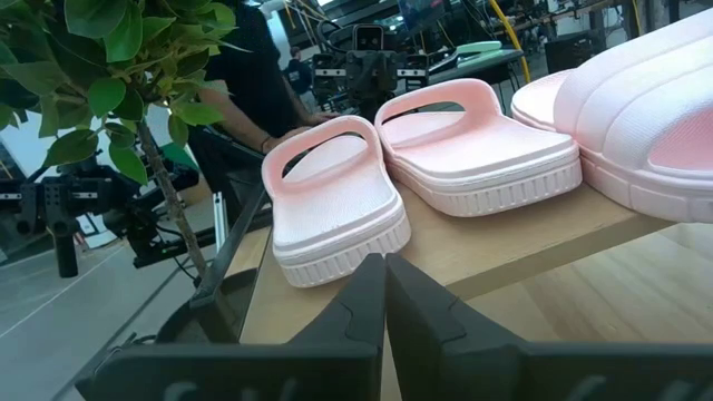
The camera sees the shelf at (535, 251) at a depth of 16 cm.
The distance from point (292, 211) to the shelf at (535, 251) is 14 cm.
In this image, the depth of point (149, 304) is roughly 303 cm.
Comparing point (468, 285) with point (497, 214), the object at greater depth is point (497, 214).
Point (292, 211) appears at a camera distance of 23 cm.
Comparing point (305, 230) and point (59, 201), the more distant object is point (59, 201).
